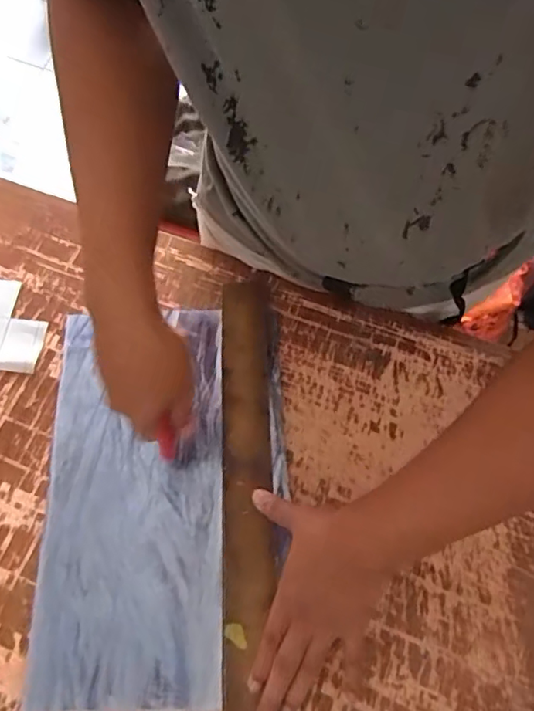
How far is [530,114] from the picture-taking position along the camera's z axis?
0.802 feet

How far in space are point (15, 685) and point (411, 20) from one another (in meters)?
0.590

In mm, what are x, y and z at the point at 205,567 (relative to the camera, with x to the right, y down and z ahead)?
(-57, 195, 530)

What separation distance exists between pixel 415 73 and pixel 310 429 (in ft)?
1.281

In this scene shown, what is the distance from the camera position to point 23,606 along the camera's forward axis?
0.534 meters

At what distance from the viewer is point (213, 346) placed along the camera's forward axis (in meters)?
0.602

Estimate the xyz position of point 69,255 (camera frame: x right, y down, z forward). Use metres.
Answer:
(-0.231, -0.119, 0.656)

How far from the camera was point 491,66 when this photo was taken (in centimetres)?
22.5

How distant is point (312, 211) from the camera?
38.9 centimetres

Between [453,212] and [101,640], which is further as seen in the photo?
[101,640]

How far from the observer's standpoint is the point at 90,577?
0.531 metres

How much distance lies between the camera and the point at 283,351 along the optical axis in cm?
60.6

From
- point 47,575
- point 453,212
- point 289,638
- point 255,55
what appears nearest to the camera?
point 255,55

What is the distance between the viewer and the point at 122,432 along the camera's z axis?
57.7 cm

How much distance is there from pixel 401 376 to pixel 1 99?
1.922 m

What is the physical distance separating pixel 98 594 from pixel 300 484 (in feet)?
0.689

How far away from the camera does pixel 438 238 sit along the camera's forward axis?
0.387m

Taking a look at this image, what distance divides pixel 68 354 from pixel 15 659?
28.7cm

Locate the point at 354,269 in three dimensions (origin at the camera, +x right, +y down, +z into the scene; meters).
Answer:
(0.071, -0.070, 0.447)

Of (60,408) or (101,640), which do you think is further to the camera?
(60,408)

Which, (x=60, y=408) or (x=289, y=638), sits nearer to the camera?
(x=289, y=638)

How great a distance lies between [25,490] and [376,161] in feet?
1.526

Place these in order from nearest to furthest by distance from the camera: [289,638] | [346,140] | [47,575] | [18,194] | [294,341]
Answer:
[346,140], [289,638], [47,575], [294,341], [18,194]
